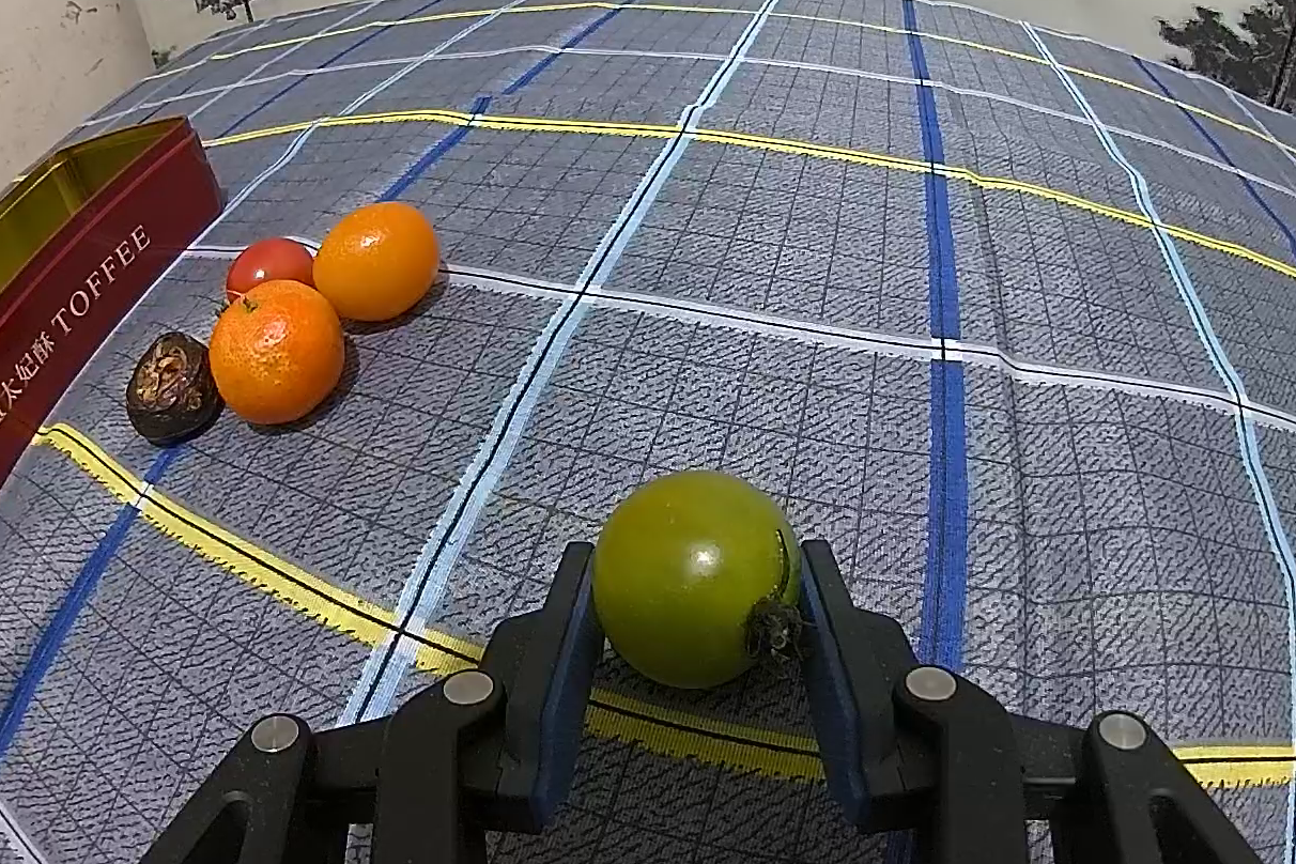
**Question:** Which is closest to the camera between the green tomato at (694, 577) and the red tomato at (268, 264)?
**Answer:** green tomato

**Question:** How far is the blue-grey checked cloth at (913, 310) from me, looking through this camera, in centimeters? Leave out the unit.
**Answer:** 18.0

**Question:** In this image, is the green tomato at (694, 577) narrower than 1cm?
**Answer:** No

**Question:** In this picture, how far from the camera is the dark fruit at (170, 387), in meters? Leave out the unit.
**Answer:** 0.144

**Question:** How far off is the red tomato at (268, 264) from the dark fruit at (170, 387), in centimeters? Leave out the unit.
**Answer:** 4.8

